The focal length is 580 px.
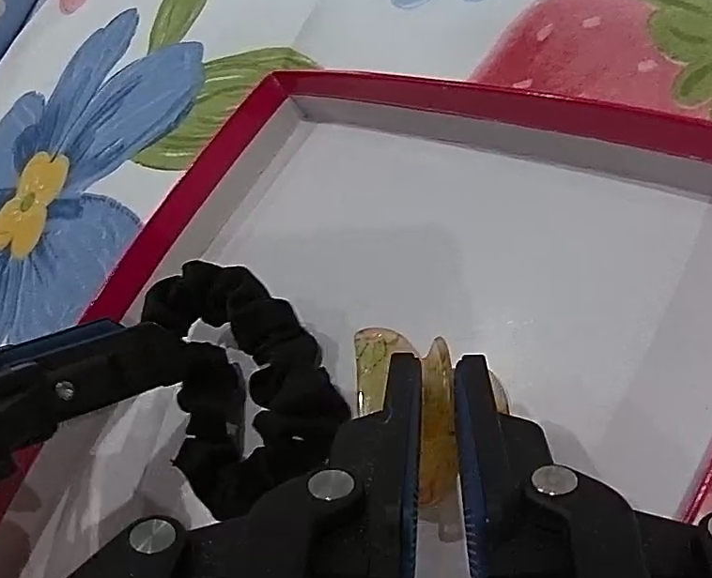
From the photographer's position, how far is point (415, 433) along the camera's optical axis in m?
0.10

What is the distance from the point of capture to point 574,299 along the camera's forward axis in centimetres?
14.3

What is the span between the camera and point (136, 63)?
31.7 centimetres

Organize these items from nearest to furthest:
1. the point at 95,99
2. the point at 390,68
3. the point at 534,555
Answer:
1. the point at 534,555
2. the point at 390,68
3. the point at 95,99

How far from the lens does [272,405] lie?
16.0cm

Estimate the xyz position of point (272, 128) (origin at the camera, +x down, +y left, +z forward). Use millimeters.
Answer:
(-69, 37, 242)

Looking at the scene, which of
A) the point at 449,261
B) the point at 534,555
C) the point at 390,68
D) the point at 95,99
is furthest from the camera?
the point at 95,99

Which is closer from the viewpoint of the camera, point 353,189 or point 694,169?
point 694,169

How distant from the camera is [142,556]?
0.228ft

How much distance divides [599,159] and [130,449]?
0.622ft

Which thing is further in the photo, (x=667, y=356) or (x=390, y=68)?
(x=390, y=68)

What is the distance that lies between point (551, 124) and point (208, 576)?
0.471 feet

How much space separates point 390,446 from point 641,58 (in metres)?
0.14

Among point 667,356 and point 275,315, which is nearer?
point 667,356

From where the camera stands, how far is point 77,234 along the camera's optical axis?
0.27 meters

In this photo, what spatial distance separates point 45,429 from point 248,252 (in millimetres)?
110

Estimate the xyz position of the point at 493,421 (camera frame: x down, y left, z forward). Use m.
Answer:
(0.024, -0.023, 0.097)

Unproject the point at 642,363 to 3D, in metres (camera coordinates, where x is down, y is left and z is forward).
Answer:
(0.020, -0.068, 0.126)

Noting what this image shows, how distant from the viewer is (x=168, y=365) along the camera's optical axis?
0.540ft

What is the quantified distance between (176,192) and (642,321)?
7.13 inches

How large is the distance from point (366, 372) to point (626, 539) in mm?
82

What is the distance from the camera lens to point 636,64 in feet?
0.51

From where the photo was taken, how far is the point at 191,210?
0.768ft
